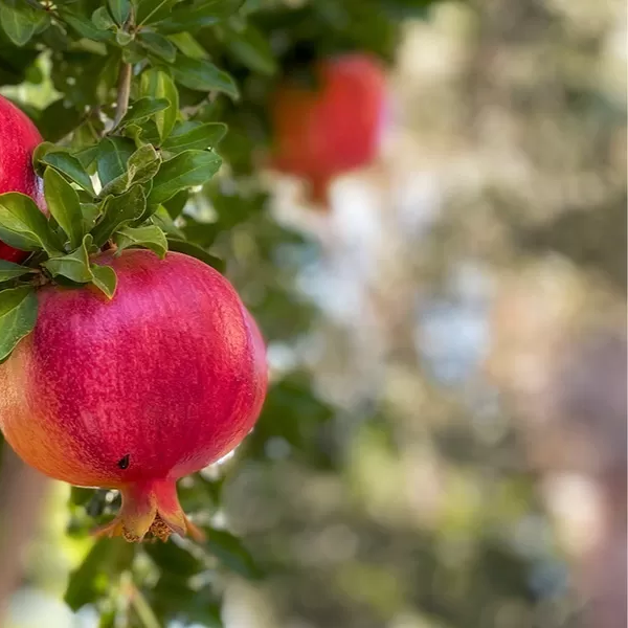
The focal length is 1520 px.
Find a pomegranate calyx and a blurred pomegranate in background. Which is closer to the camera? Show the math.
Pomegranate calyx: at (151, 514), depth ≈ 49.8 cm
Blurred pomegranate in background: at (330, 121), depth ≈ 95.0 cm
Depths: 49.8 < 95.0
Closer to the camera: pomegranate calyx
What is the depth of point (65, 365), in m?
0.475
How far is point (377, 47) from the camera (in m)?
0.978
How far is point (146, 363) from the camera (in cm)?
47.3
